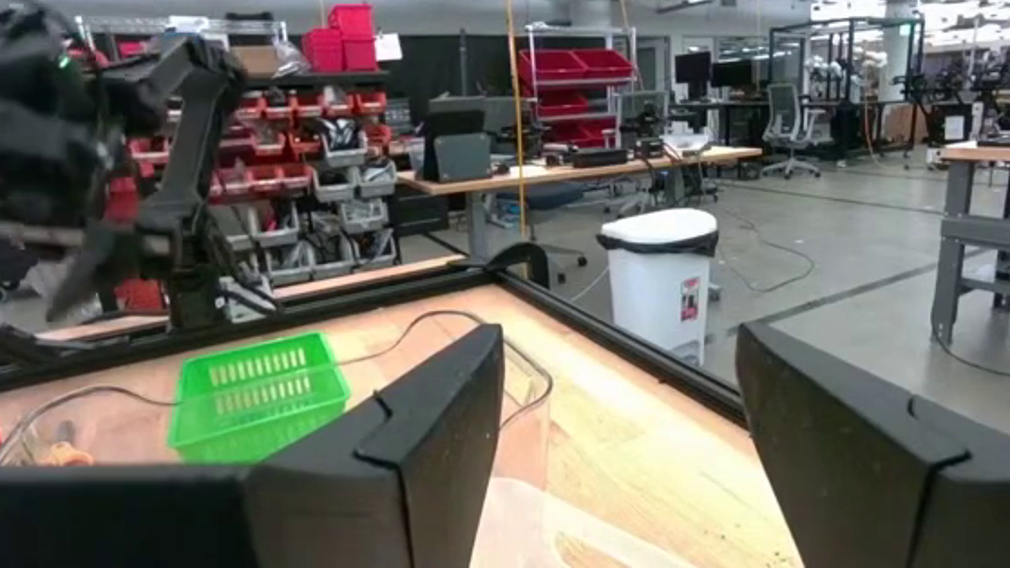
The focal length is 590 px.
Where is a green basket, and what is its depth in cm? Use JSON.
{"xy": [252, 391], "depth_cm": 51.0}
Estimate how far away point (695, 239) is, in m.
2.10
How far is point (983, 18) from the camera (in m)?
4.99
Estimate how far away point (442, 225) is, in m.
4.77
